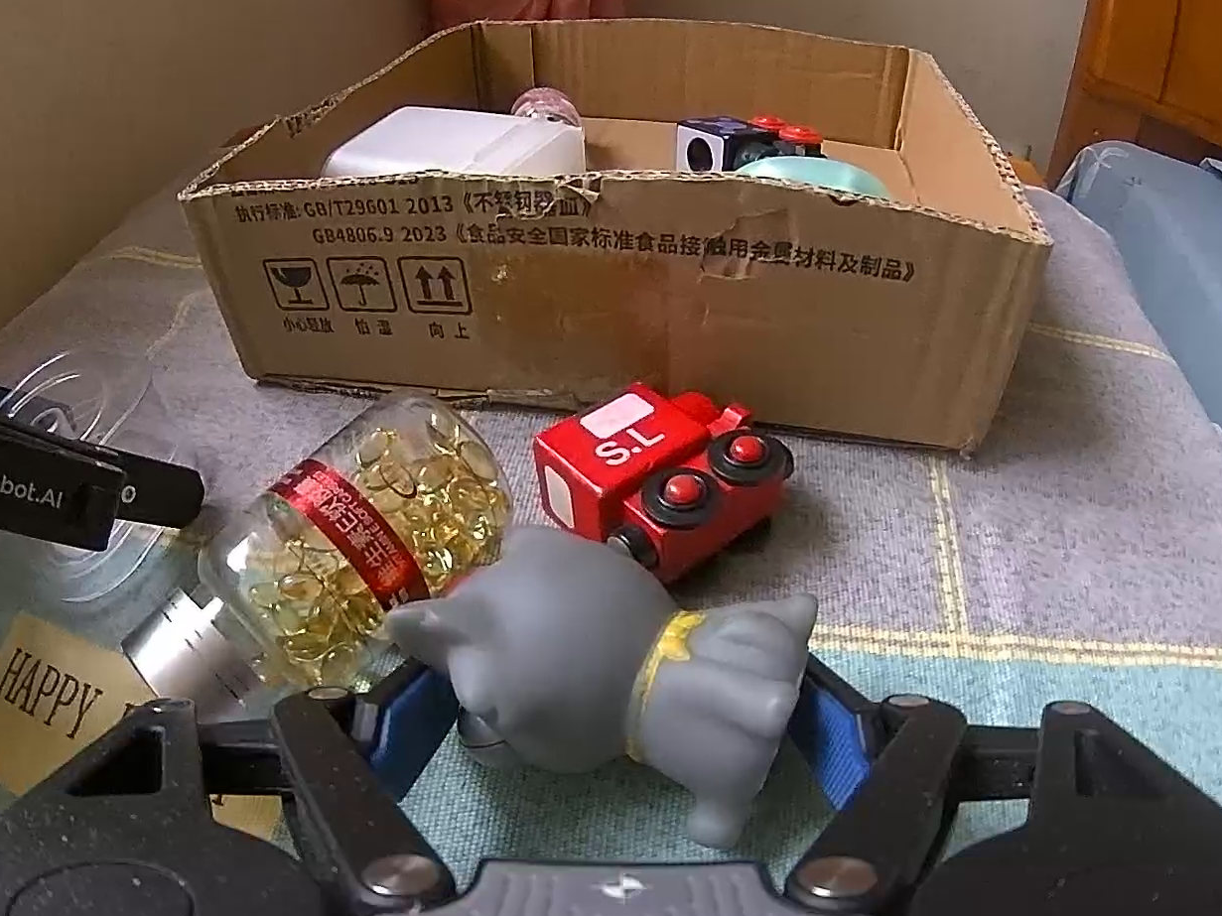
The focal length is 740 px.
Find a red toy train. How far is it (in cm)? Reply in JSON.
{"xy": [660, 478], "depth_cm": 17.1}
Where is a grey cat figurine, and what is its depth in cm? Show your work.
Pixel: (567, 653)
Endpoints: (431, 599), (785, 730)
Size in pixels = sqrt((785 - 431)^2 + (730 - 599)^2) = 377 px
Physical size: about 6.1 cm
Distance from the camera = focal length * physical size / size in pixels = 740 * 6.1 / 377 = 12.0 cm
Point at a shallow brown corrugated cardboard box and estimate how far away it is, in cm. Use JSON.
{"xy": [865, 318], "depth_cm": 18.0}
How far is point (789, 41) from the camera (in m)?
0.329
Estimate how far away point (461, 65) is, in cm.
34.7
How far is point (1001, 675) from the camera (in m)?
0.163
